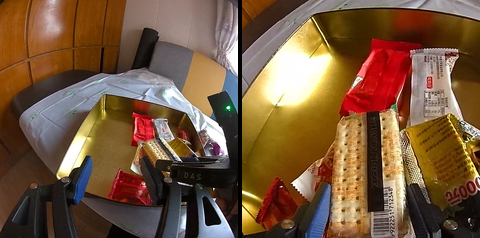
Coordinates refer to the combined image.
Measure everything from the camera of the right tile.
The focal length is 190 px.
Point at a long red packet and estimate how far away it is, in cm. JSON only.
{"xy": [379, 80], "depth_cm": 18.1}
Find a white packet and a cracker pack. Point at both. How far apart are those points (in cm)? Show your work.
White packet: at (433, 89), depth ≈ 15.3 cm
Cracker pack: at (366, 169), depth ≈ 11.4 cm
Offset in the image plane ≈ 8.3 cm
Depth offset = 15.3 - 11.4 = 3.9 cm
Straight-line distance = √(offset in the image plane² + depth offset²) = √(8.3² + 3.9²) = 9.2 cm
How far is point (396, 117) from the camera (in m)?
0.132
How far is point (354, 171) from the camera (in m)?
0.115
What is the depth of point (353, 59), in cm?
22.5
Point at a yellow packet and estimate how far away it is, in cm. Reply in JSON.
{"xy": [446, 157], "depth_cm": 10.8}
